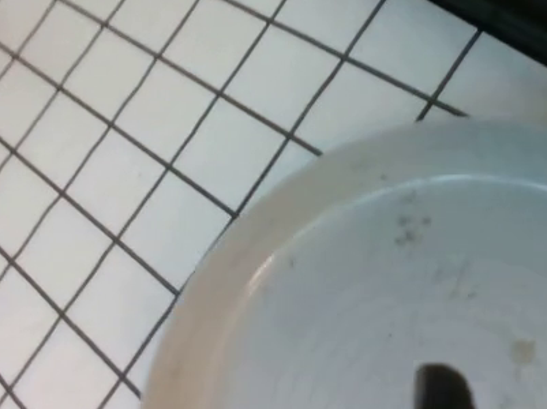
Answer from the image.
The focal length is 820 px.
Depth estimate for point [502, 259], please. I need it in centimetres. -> Depth: 28.9 cm.
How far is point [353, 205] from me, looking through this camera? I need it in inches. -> About 12.9 in from the camera.
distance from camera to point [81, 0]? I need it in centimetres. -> Roughly 47.3 cm from the viewpoint.
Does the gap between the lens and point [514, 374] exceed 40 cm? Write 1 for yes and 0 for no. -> 0
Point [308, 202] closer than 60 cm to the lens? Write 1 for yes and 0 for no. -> 1
